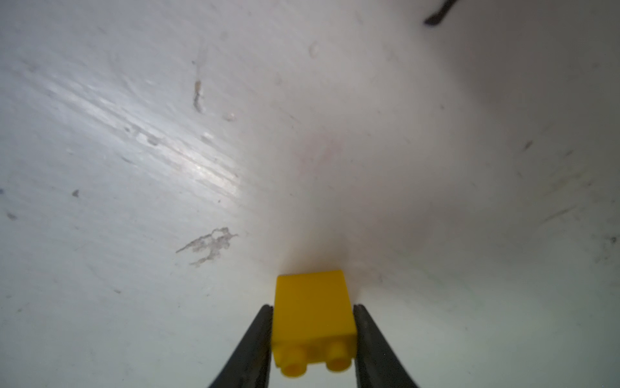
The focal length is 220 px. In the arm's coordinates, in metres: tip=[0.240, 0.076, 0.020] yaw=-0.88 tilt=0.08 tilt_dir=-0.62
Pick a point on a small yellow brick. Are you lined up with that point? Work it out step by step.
Small yellow brick: pixel (310, 293)
Where the gripper would land: (311, 315)
Offset right in the image ~ 0.000 m
Offset up in the image ~ 0.011 m
Image right, in the arm's axes = (cos(yaw), sin(yaw)) = (cos(-0.88), sin(-0.88)) = (0.637, -0.771)
Image up, in the arm's axes = (-sin(yaw), cos(yaw)) = (0.771, 0.637)
Move = offset right * image right + offset up * image up = 0.000 * (0.637, -0.771) + 0.011 * (0.771, 0.637) = (0.008, 0.007) m
Target = tip + move = (0.240, 0.076) + (0.008, 0.007) = (0.248, 0.083) m
Length of the move = sqrt(0.008**2 + 0.007**2) = 0.011 m
Lined up (within 0.02 m)? 0.011 < 0.02, so yes
